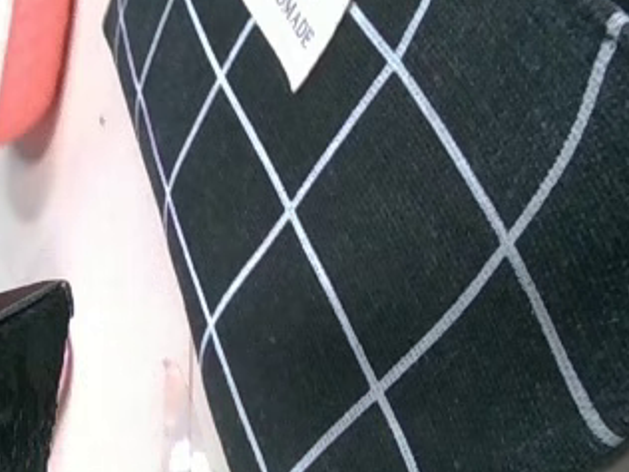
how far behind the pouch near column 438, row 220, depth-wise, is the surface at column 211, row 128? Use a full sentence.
The extra depth of the surface at column 211, row 128 over the pouch near column 438, row 220 is 6.3 centimeters.
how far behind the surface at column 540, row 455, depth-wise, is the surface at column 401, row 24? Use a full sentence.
The extra depth of the surface at column 401, row 24 over the surface at column 540, row 455 is 2.6 centimeters.
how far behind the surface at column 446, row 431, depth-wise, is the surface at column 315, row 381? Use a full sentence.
The extra depth of the surface at column 315, row 381 over the surface at column 446, row 431 is 2.7 centimeters.
